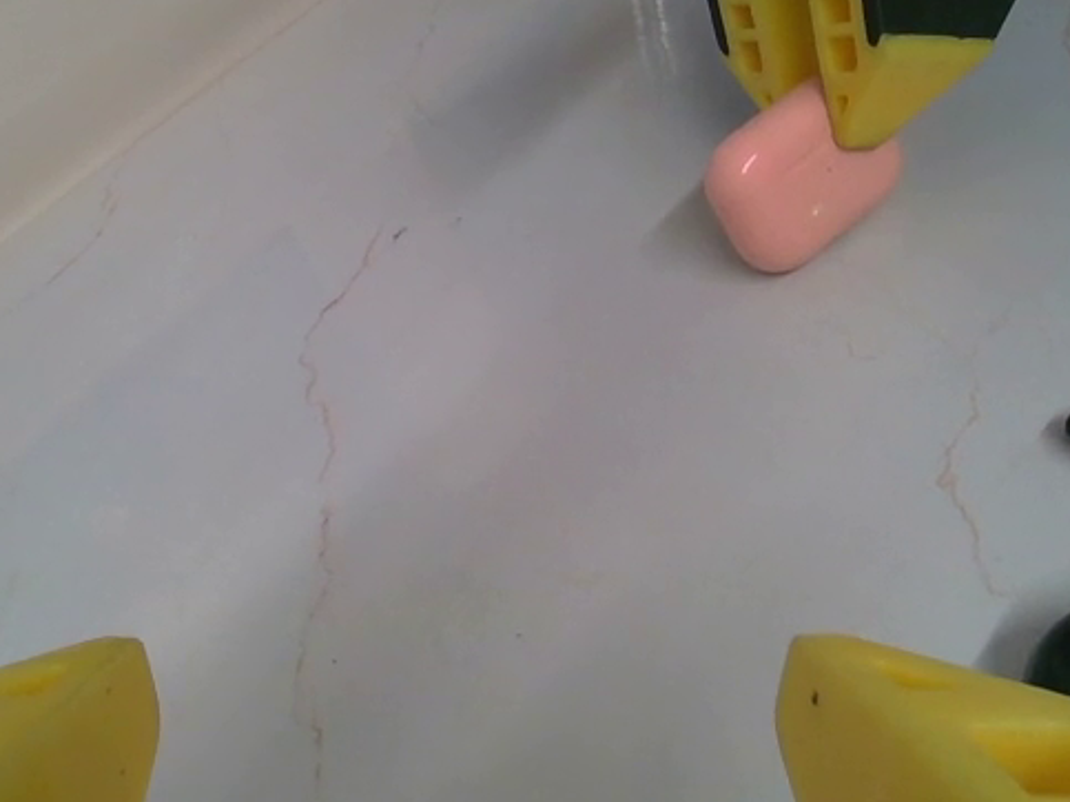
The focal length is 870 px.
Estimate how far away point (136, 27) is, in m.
0.50
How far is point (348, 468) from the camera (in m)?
0.27
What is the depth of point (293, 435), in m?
0.29
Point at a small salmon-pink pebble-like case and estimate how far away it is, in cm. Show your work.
Pixel: (785, 191)
Edge pixels: (755, 118), (844, 232)
Span in the image = sqrt((844 - 755)**2 + (232 - 118)**2) = 145 px
Actual span ~ 4.4 cm
Depth = focal length * actual span / span in the image = 870 * 4.4 / 145 = 26.4 cm
